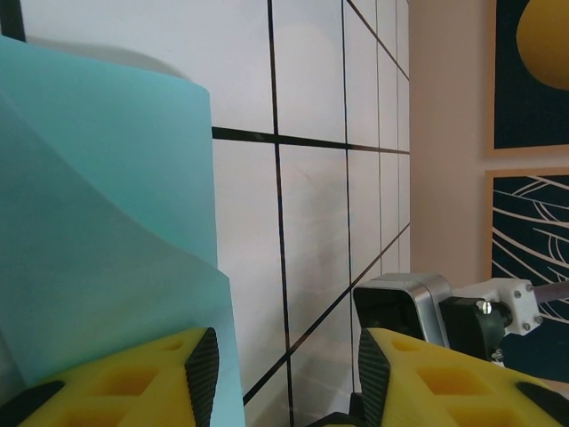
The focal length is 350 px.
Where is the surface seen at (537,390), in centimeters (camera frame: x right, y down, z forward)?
(4.5, 3.1, 6.2)

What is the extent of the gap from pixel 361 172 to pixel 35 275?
0.791 ft

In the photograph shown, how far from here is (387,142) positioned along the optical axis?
0.362 metres

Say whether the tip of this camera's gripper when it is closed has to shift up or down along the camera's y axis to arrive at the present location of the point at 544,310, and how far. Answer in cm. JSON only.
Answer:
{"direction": "down", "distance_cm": 10.5}

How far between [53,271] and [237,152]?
7.4cm

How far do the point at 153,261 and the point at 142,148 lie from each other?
0.098 feet

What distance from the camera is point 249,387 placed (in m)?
0.138

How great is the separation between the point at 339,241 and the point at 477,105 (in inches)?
16.08

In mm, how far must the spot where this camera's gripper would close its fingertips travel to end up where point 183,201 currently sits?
50

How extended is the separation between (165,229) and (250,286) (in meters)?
0.051

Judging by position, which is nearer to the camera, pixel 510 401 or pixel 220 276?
pixel 510 401

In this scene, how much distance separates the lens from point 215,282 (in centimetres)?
11.7

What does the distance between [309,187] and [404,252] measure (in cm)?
32.4

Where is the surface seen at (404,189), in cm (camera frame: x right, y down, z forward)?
(15.8, -3.5, 45.7)

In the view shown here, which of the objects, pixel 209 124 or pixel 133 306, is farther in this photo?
pixel 209 124

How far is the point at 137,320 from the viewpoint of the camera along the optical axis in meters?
0.088

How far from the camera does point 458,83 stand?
1.671 feet

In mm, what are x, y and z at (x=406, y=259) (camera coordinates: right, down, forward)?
(174, 61, 494)

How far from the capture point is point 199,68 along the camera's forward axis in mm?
109

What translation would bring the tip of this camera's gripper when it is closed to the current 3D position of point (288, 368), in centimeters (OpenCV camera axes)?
(0.1, 3.9, 7.4)

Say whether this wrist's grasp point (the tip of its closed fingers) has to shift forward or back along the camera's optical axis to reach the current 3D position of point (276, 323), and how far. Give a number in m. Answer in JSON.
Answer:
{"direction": "forward", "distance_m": 0.064}

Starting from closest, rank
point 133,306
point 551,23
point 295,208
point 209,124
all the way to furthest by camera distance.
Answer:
point 133,306 → point 209,124 → point 295,208 → point 551,23

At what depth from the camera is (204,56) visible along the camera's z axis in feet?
0.365

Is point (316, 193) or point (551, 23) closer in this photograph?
point (316, 193)

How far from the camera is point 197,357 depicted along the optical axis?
0.081 m

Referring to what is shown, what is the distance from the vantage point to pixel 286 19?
0.160 metres

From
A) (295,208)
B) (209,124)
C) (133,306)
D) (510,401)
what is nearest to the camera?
(510,401)
